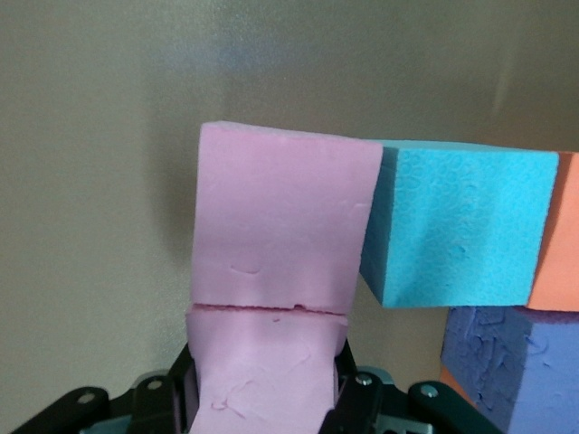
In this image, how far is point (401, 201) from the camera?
0.388 feet

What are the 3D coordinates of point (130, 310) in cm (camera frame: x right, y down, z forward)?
(-8.7, 5.0, 18.7)

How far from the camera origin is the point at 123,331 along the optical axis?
0.623 feet

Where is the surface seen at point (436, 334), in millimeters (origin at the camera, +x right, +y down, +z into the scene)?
(87, 70, 209)

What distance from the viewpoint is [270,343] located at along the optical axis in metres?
0.13

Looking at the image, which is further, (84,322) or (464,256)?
(84,322)

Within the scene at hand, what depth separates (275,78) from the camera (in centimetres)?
16.3

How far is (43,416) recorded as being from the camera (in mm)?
97

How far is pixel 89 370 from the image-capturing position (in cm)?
19.4

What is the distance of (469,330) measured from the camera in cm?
18.4

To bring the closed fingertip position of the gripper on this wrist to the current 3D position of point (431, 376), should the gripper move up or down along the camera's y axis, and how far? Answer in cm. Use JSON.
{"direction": "down", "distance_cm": 3.9}

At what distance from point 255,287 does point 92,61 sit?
12.6cm

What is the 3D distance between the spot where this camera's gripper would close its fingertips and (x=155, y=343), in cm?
7.2

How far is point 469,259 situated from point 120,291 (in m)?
0.17

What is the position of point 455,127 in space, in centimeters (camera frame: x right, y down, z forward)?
(8.3, -4.6, 17.7)

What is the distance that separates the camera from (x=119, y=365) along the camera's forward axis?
0.20 m

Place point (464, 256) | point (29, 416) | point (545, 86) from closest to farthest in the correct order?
point (464, 256) → point (545, 86) → point (29, 416)

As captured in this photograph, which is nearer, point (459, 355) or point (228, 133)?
point (228, 133)

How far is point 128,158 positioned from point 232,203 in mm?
85

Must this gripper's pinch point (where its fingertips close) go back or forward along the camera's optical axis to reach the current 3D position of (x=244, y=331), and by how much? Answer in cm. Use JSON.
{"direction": "back", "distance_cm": 4.0}

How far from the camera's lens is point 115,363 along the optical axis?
19.5 centimetres

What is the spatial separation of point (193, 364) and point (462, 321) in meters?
0.14

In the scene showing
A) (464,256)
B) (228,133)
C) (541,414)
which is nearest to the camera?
(228,133)

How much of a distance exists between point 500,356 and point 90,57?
0.23 meters

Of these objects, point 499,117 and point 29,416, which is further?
point 29,416

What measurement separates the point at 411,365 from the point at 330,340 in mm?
115

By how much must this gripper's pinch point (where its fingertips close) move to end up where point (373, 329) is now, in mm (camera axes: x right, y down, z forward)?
(59, 5, 41)
